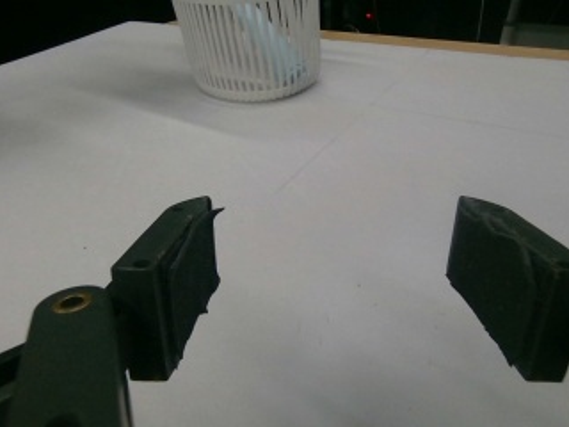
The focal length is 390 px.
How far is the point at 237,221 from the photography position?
219mm

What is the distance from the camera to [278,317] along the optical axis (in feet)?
0.55

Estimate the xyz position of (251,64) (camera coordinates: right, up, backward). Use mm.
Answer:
(-26, 119, -311)

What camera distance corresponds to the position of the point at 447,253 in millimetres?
184

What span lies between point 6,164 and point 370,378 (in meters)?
0.31

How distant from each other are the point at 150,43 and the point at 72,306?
536 mm

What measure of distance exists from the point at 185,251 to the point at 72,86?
0.43 metres

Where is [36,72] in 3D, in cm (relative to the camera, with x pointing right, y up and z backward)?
(-30.1, 17.2, -48.0)

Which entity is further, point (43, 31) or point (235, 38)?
point (43, 31)

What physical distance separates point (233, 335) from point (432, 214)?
0.12 m

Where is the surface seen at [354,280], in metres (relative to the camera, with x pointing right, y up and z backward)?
(0.033, -0.031, -0.178)

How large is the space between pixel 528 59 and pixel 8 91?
1.773ft

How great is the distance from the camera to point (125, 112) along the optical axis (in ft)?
1.17

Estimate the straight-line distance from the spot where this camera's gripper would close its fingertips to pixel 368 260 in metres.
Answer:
0.08

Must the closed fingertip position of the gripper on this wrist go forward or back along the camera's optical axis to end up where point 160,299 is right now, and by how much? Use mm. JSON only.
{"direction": "back", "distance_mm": 43}

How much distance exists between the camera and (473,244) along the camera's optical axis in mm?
89

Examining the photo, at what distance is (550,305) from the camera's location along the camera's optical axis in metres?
0.07

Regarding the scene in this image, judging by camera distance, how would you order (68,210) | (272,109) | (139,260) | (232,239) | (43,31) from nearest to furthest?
(139,260), (232,239), (68,210), (272,109), (43,31)

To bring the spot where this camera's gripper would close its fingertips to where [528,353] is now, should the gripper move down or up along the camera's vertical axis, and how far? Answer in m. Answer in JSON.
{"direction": "down", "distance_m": 0.021}

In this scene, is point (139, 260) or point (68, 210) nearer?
point (139, 260)

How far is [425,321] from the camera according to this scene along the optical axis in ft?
0.52

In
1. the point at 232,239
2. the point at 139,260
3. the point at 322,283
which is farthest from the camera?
the point at 232,239

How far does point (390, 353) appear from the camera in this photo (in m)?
0.15

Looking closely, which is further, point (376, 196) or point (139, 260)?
point (376, 196)

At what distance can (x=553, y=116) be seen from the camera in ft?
0.88

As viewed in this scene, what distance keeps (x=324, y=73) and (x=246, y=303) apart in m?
0.27

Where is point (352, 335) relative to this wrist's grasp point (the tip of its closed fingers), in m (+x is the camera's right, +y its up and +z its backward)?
(0.014, -0.043, -0.045)
